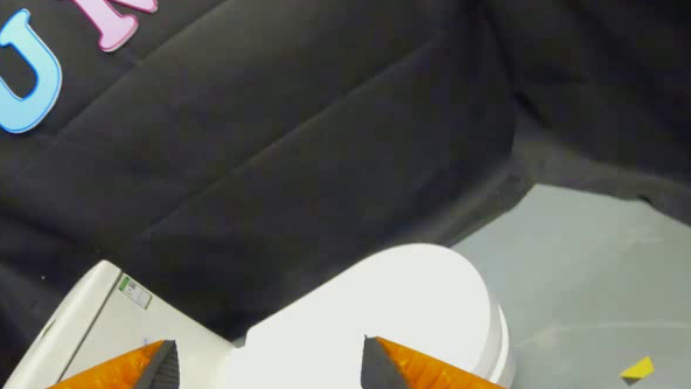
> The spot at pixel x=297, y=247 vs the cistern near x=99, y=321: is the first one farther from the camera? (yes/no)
yes
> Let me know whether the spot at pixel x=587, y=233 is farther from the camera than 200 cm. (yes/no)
no
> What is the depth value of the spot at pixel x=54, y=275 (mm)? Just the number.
892
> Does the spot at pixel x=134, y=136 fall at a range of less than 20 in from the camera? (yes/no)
no
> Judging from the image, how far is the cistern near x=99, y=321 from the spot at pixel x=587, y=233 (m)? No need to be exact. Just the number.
1.05
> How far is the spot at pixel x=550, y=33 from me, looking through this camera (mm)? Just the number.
794
